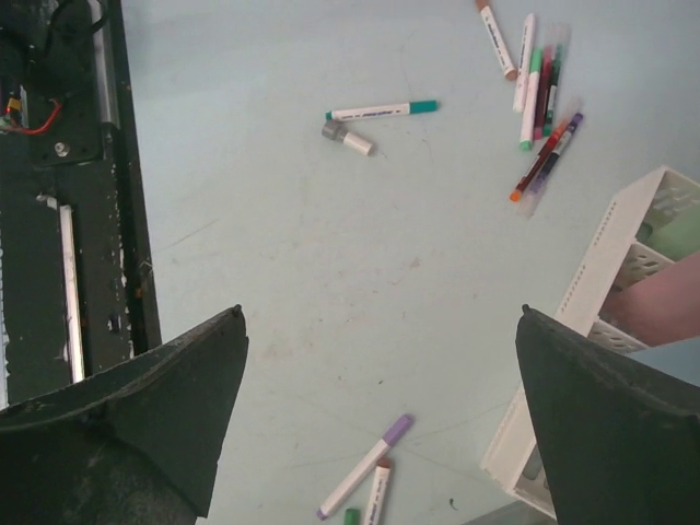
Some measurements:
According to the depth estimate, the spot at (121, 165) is 521mm from the camera.
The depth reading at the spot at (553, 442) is 112mm.
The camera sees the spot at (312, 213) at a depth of 505mm.
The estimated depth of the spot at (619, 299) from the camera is 441mm.
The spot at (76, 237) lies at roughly 506mm from the camera.
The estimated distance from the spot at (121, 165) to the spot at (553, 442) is 525mm.
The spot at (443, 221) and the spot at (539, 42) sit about 250mm from each other.
